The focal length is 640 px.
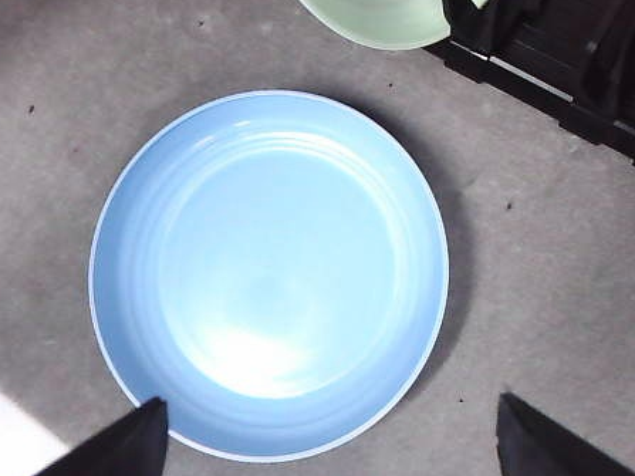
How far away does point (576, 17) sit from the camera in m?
0.341

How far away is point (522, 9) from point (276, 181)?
6.33 inches

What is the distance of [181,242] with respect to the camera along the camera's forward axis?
0.376m

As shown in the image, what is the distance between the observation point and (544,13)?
0.348 metres

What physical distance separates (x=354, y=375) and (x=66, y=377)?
17.5cm

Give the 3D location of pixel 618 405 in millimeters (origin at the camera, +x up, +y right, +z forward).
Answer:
(-85, 153, 320)

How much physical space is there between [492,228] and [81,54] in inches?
10.90

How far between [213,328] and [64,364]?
98mm

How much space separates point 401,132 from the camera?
0.366 m

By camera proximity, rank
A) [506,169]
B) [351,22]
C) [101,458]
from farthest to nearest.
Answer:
[506,169]
[351,22]
[101,458]

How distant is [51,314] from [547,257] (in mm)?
291

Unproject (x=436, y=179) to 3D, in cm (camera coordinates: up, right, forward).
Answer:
(3.3, 6.7, 35.8)

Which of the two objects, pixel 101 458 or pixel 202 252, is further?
pixel 202 252

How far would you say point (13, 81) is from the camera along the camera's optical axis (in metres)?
0.424

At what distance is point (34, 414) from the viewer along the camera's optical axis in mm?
385

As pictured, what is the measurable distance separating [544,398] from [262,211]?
18.4 cm

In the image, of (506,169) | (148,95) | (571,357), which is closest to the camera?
(571,357)

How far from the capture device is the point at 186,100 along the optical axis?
0.397 meters

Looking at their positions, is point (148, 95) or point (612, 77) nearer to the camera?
point (612, 77)

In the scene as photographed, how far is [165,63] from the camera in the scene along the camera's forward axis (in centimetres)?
40.3

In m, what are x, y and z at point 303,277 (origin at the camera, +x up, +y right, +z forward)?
(-0.022, -0.008, 0.360)

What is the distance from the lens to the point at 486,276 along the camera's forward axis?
34.4 cm

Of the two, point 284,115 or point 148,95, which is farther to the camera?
point 148,95
